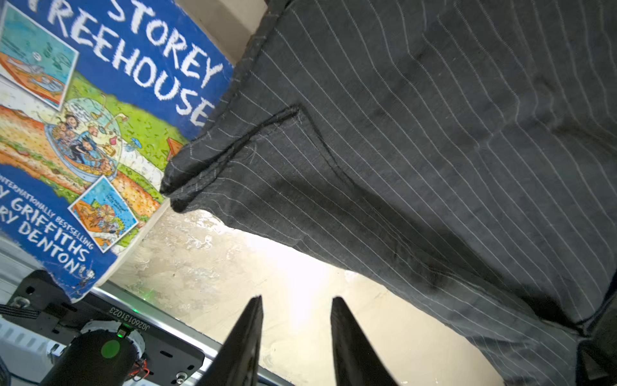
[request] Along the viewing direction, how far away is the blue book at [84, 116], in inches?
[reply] 5.4 in.
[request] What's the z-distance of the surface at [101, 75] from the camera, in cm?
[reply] 12.9 cm.
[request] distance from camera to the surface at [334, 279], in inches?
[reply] 9.3 in.
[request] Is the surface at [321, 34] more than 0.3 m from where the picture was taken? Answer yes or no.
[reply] No.
